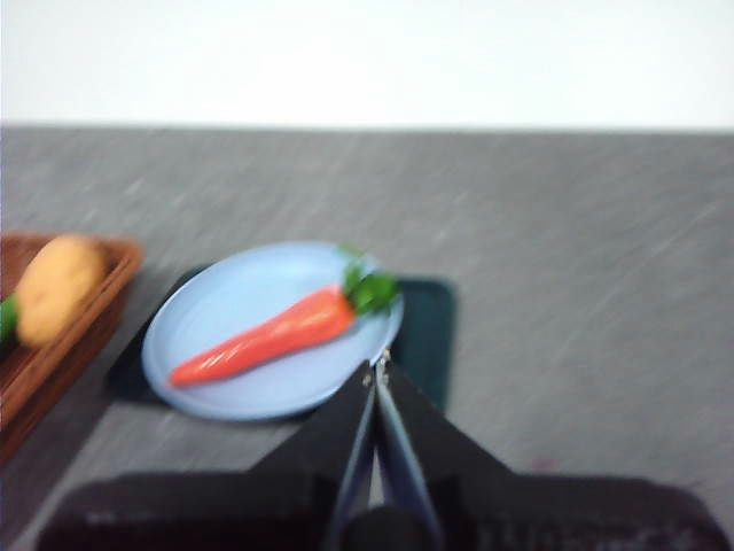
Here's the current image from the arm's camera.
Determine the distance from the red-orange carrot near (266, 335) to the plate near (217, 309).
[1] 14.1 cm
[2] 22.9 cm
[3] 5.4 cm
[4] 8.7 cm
4

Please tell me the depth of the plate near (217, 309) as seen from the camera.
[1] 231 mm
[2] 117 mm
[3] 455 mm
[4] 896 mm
3

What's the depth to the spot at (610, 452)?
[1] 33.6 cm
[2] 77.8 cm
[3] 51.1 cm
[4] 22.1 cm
1

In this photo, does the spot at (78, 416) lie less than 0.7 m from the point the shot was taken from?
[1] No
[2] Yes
2

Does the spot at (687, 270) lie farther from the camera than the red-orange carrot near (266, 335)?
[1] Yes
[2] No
1

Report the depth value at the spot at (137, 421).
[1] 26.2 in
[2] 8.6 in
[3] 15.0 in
3

